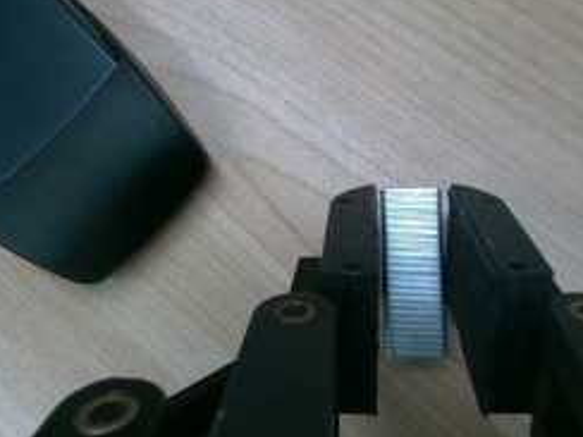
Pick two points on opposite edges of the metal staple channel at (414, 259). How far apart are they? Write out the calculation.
Real size ≈ 3.2 cm
Opposite edges: (413, 189), (416, 356)
Apparent size = √((416 − 413)² + (356 − 189)²) = 167 px
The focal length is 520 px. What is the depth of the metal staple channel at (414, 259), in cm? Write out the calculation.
Distance from the camera = focal length × real size / apparent size = 520 × 3.2 / 167 = 10.0 cm
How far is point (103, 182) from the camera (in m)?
0.109
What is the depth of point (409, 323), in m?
0.093
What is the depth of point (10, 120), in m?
0.110
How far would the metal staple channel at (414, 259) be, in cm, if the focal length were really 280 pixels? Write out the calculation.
Distance from the camera = focal length × real size / apparent size = 280 × 3.2 / 167 = 5.4 cm
